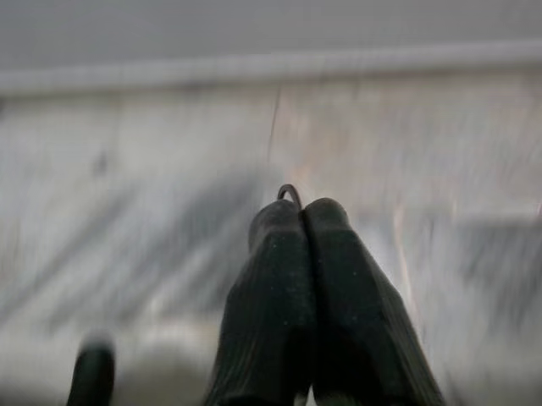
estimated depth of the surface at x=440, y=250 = 63.5 cm.
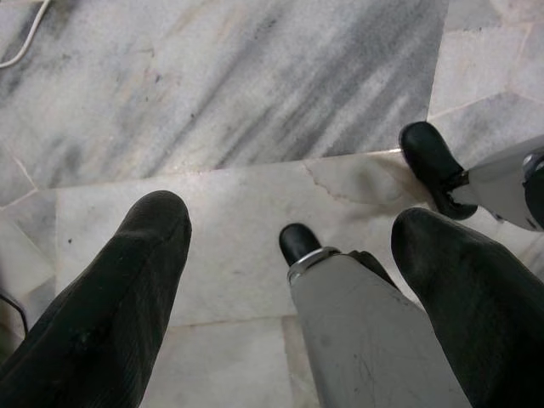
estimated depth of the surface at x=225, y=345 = 64.0 cm.
